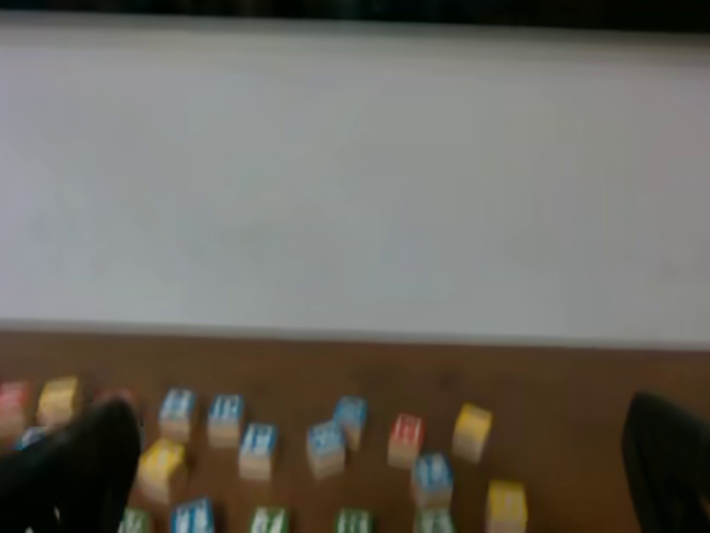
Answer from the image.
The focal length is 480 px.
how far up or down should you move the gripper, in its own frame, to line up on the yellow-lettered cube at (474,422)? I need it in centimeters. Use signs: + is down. 27.9
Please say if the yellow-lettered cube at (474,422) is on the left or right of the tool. right
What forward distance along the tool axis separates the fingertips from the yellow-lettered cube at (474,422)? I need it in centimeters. 30.7
